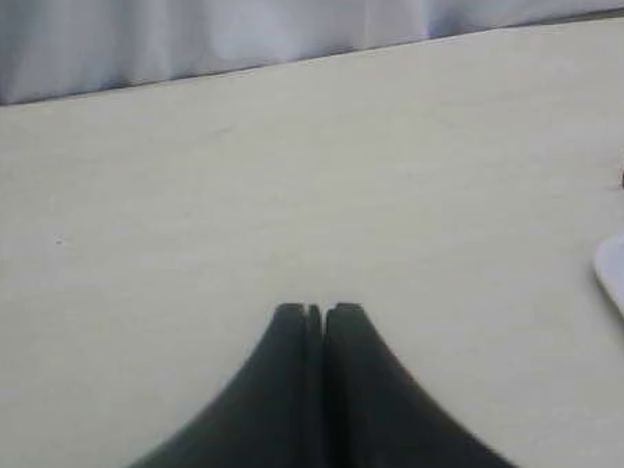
nearest to cam (the spot at pixel <72, 370>|the spot at pixel <583, 193>): spot at pixel <72, 370>
nearest to cam (the spot at pixel <234, 220>|the spot at pixel <15, 371>): spot at pixel <15, 371>
nearest to cam (the spot at pixel <213, 327>|the spot at pixel <505, 22>): spot at pixel <213, 327>
